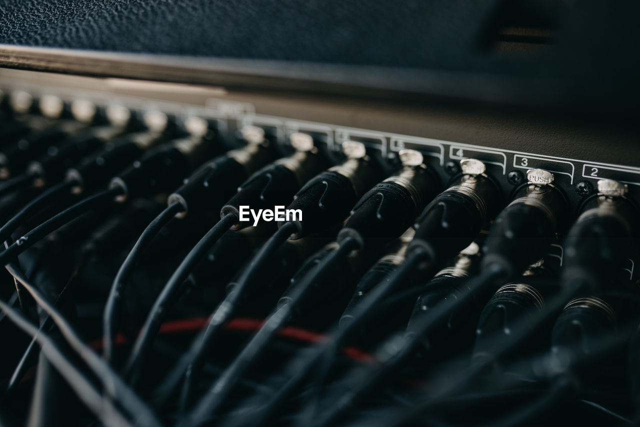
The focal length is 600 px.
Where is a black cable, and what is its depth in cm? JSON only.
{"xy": [265, 337], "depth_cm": 21.7}
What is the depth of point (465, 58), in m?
0.191
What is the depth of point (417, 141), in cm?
26.9
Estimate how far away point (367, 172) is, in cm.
28.1
